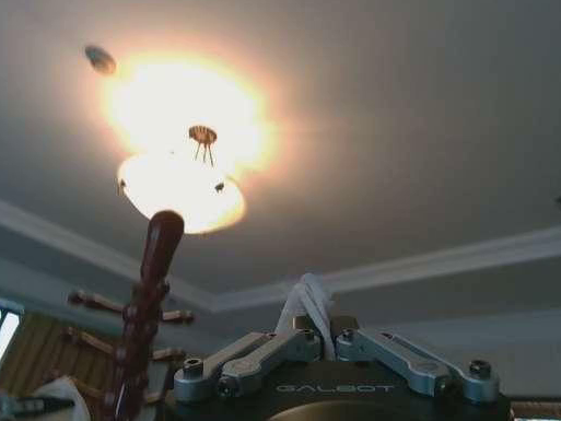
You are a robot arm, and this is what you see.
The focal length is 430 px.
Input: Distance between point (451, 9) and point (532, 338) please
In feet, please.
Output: 8.3 feet
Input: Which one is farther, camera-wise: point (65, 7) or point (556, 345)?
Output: Point (556, 345)
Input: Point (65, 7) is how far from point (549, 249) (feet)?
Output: 8.2 feet
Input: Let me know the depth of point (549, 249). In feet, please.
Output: 7.3 feet
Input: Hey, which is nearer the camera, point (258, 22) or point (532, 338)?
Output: Point (258, 22)
